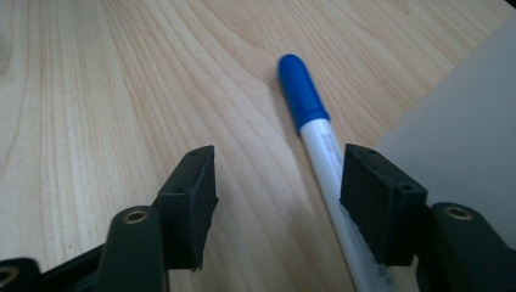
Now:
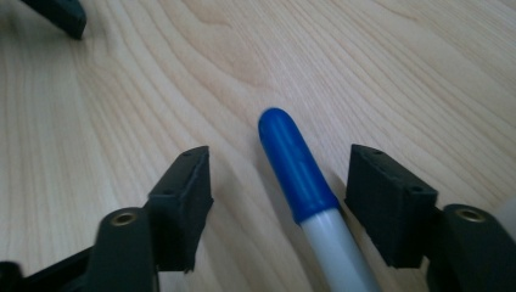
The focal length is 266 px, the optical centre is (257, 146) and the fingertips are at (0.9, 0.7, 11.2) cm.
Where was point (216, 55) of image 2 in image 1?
[222, 15]
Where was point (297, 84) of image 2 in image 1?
[283, 51]
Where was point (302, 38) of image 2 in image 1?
[291, 22]
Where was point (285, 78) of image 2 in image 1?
[275, 44]
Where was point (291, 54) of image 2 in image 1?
[281, 30]
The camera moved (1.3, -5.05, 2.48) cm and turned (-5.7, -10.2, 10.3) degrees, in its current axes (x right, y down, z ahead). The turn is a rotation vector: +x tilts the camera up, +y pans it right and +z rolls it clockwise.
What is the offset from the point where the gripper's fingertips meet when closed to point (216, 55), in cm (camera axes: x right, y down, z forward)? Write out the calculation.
Same point in image 1: (222, 15)
Lens distortion: small
Without the rotation = (222, 15) rotated by (5.7, 10.2, -10.3) degrees = (243, -13)
Parallax in y = -13 - 55 = -68 px
Pixels from centre = -13 - 146 = -159 px
Depth = (focal length * move down - pixels from centre * move ahead) / parallax = (266 * (-5.05) - (-159) * 2.48) / (-68) = (-1343.3 - (-394.32)) / (-68) = -948.98 / (-68) = 14.0 cm
Right of the camera = (x - centre x) * depth / focal length = (216 - 257) * 14.0 / 266 = -2.2 cm
Down from the camera = (y - centre y) * depth / focal length = (55 - 146) * 14.0 / 266 = -4.8 cm
Offset = (right, down, depth) - fingertips = (-2.2, -4.8, 14.0) - (0.9, 0.7, 11.2) = (-3.1, -5.5, 2.8) cm
Between the fingers? no
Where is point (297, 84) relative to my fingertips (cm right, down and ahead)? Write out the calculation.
Same point in image 1: (283, 51)
Lens distortion: small
Without the rotation = (283, 51) rotated by (5.7, 10.2, -10.3) degrees = (313, 9)
Parallax in y = 9 - 84 = -75 px
Pixels from centre = 9 - 146 = -137 px
Depth = (focal length * move down - pixels from centre * move ahead) / parallax = (266 * (-5.05) - (-137) * 2.48) / (-75) = (-1343.3 - (-339.76)) / (-75) = -1003.54 / (-75) = 13.4 cm
Right of the camera = (x - centre x) * depth / focal length = (297 - 257) * 13.4 / 266 = 2.0 cm
Down from the camera = (y - centre y) * depth / focal length = (84 - 146) * 13.4 / 266 = -3.1 cm
Offset = (right, down, depth) - fingertips = (2.0, -3.1, 13.4) - (0.9, 0.7, 11.2) = (1.1, -3.8, 2.2) cm
Between the fingers? no
